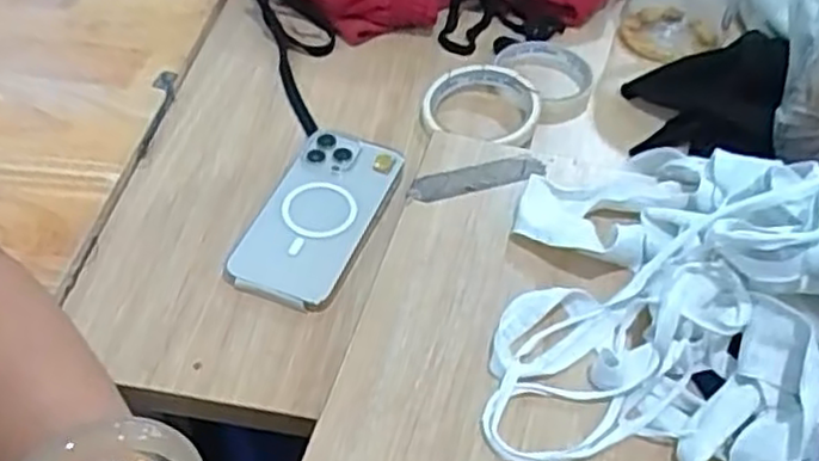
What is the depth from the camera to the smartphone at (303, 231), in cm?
60.7
